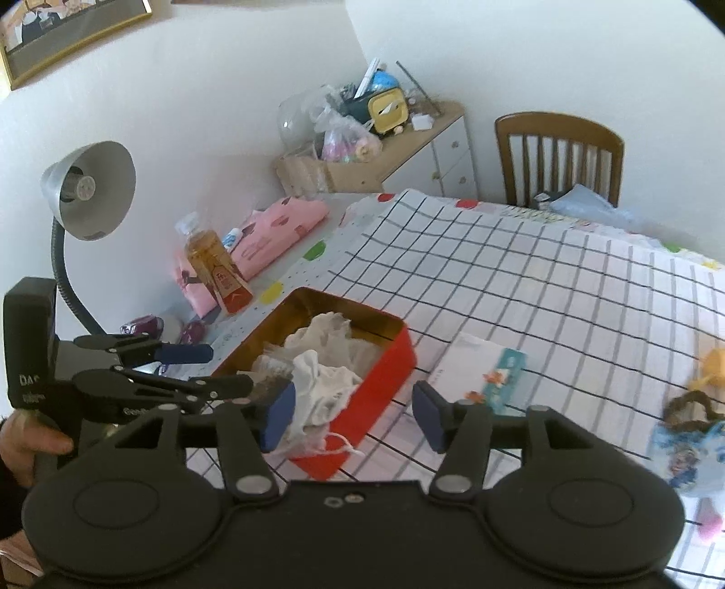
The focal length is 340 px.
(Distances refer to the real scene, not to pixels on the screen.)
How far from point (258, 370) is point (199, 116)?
691 mm

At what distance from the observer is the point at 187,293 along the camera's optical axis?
24.69 inches

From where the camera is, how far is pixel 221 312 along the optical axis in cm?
58.6

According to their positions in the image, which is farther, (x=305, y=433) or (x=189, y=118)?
(x=189, y=118)

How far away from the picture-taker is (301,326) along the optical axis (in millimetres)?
469

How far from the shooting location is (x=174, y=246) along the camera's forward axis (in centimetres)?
73.5

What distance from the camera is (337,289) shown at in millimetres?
522

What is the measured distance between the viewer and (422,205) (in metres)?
0.595

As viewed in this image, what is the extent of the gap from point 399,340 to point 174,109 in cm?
76.7

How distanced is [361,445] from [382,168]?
0.658 metres

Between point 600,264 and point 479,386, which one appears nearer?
point 479,386

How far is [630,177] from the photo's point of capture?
78.2 centimetres

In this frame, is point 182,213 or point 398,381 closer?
point 398,381

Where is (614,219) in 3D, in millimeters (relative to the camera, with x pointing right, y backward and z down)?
(719, -716, -250)

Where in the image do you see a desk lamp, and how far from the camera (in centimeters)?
(90, 190), 33.8 centimeters

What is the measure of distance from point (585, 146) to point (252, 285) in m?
1.005

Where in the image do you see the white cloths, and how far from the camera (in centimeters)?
(326, 362), 35.1 centimeters

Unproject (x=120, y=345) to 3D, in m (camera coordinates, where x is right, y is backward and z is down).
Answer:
(-0.201, -0.233, 0.030)

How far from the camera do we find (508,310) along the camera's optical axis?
389 millimetres
